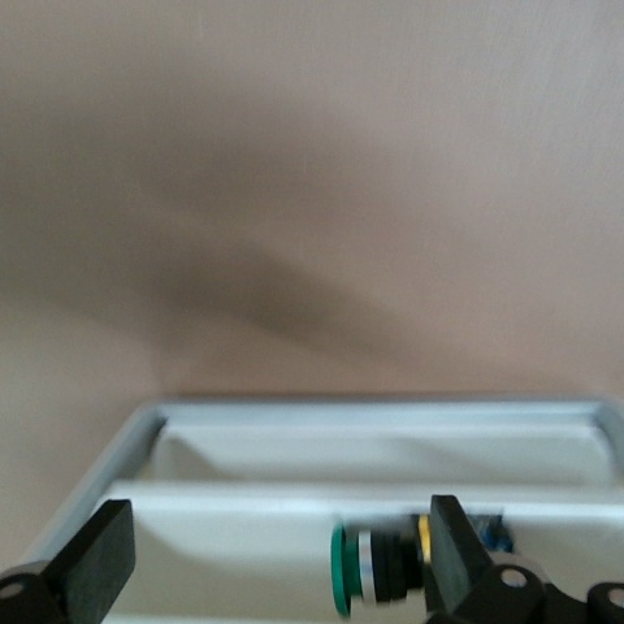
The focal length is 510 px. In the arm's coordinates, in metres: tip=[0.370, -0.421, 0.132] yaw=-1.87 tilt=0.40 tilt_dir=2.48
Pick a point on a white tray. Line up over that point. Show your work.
White tray: pixel (287, 499)
Spot straight below the gripper: (332, 319)
Offset right in the image ≈ -0.009 m
Offset up in the image ≈ -0.043 m
Image right, in the arm's axes = (cos(yaw), sin(yaw)) = (cos(-1.87), sin(-1.87)) = (-0.295, -0.956)
Image up, in the arm's axes = (-sin(yaw), cos(yaw)) = (0.956, -0.295)
Move = offset right × image right + offset up × image up = -0.009 × (-0.295, -0.956) + (-0.043) × (0.956, -0.295) = (-0.038, 0.021) m
Goal = tip + move = (0.370, -0.421) + (-0.038, 0.021) = (0.332, -0.400) m
Length of the move = √((-0.038)² + 0.021²) = 0.043 m
Already lined up (within 0.02 m)? 0.043 ≥ 0.02, so no
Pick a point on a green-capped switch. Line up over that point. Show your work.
Green-capped switch: pixel (371, 566)
Spot straight below the gripper: (332, 319)
Offset right in the image ≈ 0.030 m
Offset up in the image ≈ -0.052 m
Image right, in the arm's axes = (cos(yaw), sin(yaw)) = (cos(-1.87), sin(-1.87)) = (-0.295, -0.956)
Image up, in the arm's axes = (-sin(yaw), cos(yaw)) = (0.956, -0.295)
Move = offset right × image right + offset up × image up = 0.030 × (-0.295, -0.956) + (-0.052) × (0.956, -0.295) = (-0.059, -0.013) m
Goal = tip + move = (0.370, -0.421) + (-0.059, -0.013) = (0.311, -0.434) m
Length of the move = √((-0.059)² + (-0.013)²) = 0.060 m
Already lined up (within 0.02 m)? 0.060 ≥ 0.02, so no
